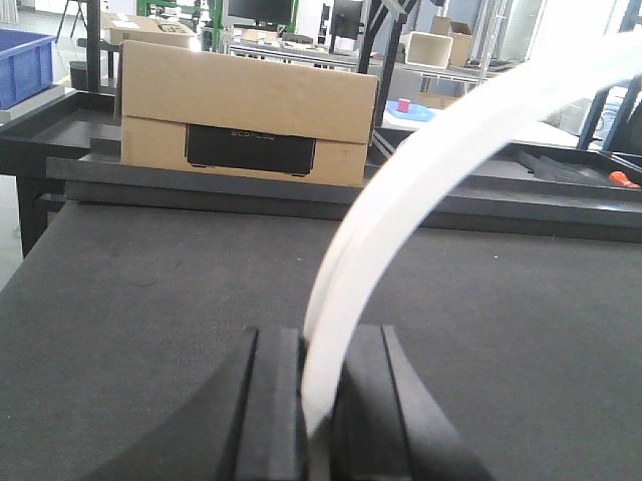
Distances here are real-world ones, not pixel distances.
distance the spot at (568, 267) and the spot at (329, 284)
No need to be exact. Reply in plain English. Roughly 100 cm in a straight line.
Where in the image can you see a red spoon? There isn't a red spoon in this view.
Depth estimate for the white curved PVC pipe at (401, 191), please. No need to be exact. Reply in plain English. That's 9 cm.
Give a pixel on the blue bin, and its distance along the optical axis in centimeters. (20, 65), 142 cm
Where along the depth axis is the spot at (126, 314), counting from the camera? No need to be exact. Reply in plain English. Roughly 64 cm from the viewpoint.
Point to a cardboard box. (246, 124)
